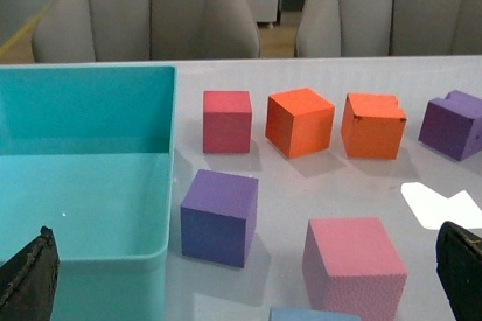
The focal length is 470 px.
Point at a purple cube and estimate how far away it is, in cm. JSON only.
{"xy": [458, 121], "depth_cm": 54.5}
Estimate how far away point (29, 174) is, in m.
0.548
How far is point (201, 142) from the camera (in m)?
0.606
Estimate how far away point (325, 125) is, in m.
0.565
